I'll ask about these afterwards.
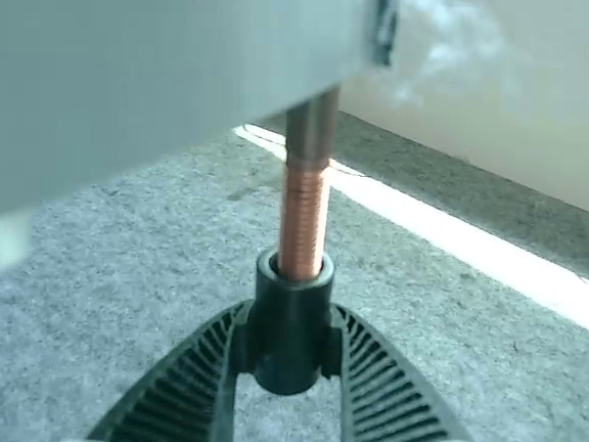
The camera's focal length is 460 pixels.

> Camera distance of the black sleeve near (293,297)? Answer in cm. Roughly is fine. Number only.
10
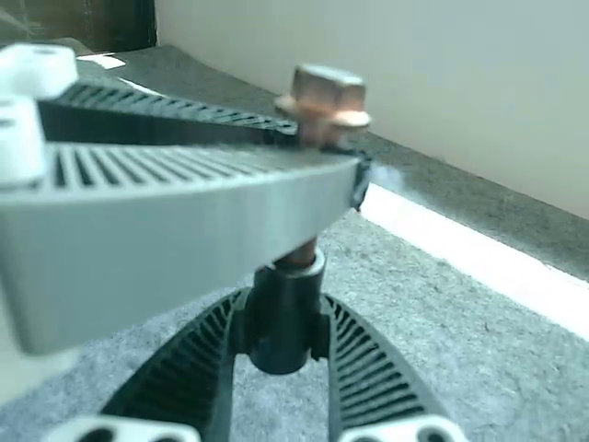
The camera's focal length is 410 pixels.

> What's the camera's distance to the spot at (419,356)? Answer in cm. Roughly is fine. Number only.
26
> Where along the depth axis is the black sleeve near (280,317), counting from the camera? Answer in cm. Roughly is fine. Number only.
11
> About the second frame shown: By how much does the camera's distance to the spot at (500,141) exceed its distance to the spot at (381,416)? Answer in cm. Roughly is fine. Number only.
37
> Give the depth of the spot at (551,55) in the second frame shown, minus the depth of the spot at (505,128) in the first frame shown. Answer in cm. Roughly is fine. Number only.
-6
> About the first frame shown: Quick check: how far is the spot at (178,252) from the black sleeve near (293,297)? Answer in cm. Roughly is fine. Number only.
23
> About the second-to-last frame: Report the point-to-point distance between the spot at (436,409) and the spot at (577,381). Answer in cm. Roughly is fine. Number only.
24
